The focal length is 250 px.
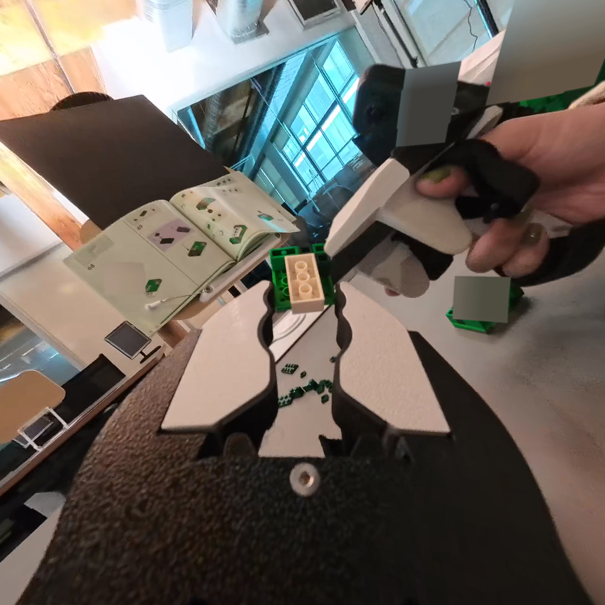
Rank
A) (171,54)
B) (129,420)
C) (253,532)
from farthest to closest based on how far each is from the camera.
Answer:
(171,54)
(129,420)
(253,532)

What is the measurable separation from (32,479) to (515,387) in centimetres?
209.1

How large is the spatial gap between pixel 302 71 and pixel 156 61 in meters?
2.88

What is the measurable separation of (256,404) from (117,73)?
3.74 m

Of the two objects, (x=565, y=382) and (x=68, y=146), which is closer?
(x=565, y=382)

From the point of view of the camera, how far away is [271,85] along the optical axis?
13.252 feet

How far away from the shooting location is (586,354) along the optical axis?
14.6 centimetres

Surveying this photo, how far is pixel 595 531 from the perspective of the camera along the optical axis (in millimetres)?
97

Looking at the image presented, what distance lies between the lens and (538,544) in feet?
0.15

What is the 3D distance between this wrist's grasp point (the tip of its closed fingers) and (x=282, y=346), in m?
0.34

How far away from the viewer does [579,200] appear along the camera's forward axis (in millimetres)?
141

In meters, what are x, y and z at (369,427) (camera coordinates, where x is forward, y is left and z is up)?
(0.067, -0.018, -0.033)

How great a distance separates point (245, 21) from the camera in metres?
2.58

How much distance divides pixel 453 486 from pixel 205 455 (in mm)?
55

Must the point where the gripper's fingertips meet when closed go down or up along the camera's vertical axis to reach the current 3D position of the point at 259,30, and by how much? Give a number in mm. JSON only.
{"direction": "up", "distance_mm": 2973}

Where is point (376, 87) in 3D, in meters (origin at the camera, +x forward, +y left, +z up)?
(0.185, -0.054, 0.157)

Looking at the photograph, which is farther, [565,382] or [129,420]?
[565,382]

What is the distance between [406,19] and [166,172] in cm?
460.7

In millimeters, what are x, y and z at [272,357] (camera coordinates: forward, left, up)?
(82, 10, -18)

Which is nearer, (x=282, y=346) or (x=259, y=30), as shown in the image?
(x=282, y=346)

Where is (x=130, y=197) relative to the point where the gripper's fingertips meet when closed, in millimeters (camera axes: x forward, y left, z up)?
(306, 306, 178)

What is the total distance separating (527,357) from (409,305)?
14.7 cm

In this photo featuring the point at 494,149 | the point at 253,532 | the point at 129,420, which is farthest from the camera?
the point at 494,149

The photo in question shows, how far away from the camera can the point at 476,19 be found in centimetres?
287.8

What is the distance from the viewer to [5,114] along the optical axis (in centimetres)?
251.4

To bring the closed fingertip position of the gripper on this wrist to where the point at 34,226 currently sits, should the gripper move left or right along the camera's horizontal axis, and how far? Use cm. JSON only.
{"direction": "left", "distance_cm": 309.8}

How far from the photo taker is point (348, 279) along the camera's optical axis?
21.44 inches
